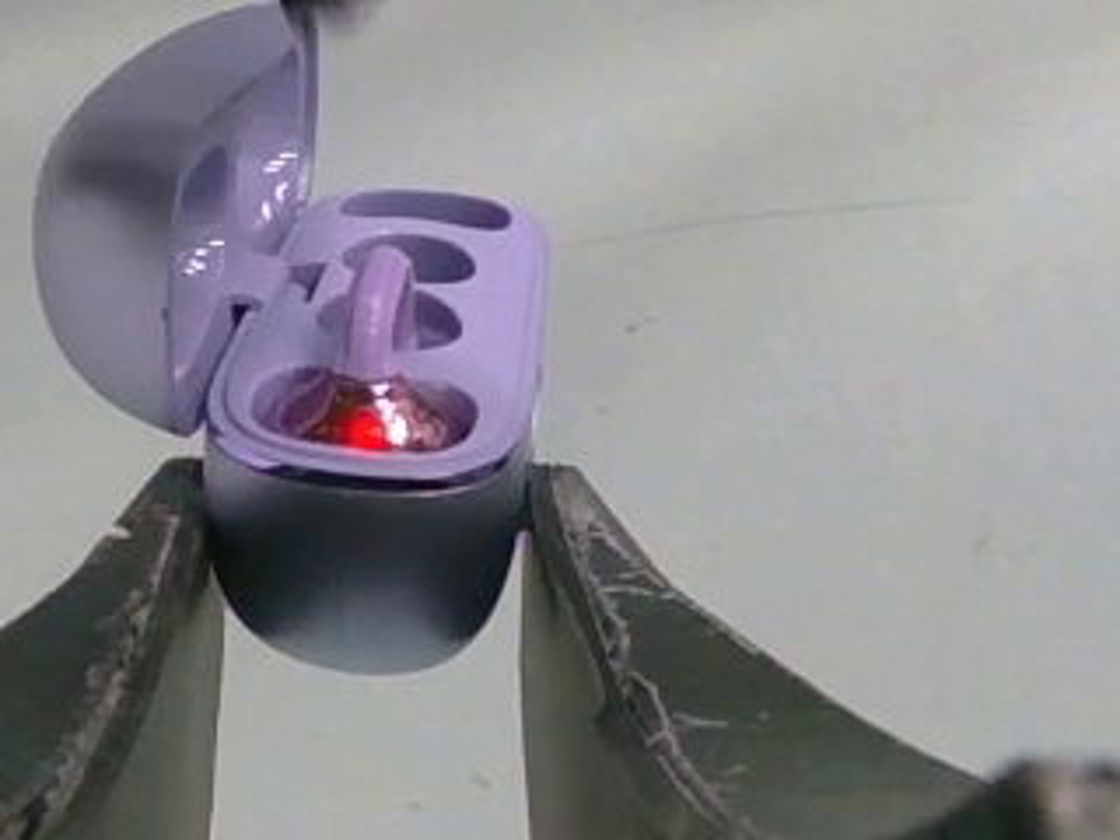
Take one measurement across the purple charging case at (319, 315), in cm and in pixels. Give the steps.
Real size ≈ 5.5 cm
Opposite edges: (147, 54), (500, 588)
Size in the image = √((500 - 147)² + (588 - 54)²) = 640 px
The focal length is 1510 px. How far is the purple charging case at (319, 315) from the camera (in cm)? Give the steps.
Distance = focal length · real size / size in the image = 1510 · 5.5 / 640 = 13.0 cm
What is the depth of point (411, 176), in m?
0.472
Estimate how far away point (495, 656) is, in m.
0.382
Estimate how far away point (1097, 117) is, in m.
0.389
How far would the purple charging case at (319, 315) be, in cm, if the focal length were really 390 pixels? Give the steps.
Distance = focal length · real size / size in the image = 390 · 5.5 / 640 = 3.4 cm
